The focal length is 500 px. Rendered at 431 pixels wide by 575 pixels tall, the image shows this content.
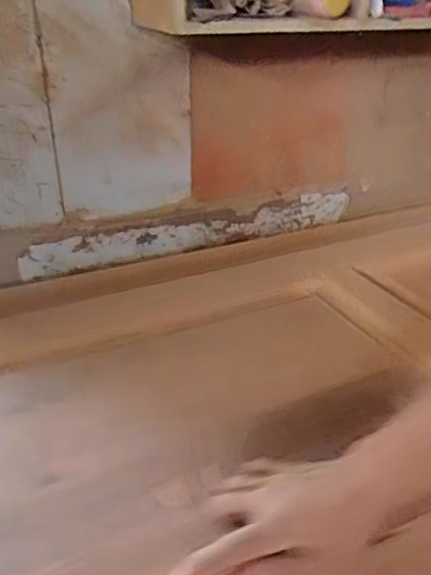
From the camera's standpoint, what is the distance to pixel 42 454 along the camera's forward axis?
0.525m

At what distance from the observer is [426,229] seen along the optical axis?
0.986 meters

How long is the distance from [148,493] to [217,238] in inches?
36.19

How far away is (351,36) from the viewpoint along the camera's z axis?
100.7 centimetres

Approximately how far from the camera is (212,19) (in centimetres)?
87.0

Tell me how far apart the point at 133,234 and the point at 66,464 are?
77.1cm

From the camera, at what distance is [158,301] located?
75.5 cm

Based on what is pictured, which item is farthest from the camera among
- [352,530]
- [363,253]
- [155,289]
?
[363,253]

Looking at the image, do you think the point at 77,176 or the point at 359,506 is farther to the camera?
the point at 77,176

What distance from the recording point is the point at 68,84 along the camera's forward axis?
1.032m

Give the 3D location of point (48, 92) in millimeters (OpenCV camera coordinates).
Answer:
(-346, -404, 1033)

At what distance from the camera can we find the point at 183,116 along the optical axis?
1260 millimetres

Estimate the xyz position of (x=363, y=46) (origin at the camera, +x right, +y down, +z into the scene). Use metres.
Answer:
(0.307, -0.501, 1.046)

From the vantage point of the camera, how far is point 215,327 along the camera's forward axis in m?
0.720

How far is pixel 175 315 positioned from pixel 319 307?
0.709 ft

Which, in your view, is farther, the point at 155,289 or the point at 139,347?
the point at 155,289

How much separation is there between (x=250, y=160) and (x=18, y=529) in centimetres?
116.8

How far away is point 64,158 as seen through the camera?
116.6 centimetres

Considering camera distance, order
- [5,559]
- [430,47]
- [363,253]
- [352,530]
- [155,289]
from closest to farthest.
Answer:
[352,530] < [5,559] < [155,289] < [363,253] < [430,47]

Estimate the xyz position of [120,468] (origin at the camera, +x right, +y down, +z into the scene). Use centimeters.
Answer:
(-9.6, 18.2, 50.2)

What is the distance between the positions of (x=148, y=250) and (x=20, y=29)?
53.5 cm

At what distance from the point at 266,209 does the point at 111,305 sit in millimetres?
696

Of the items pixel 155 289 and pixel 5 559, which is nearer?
pixel 5 559
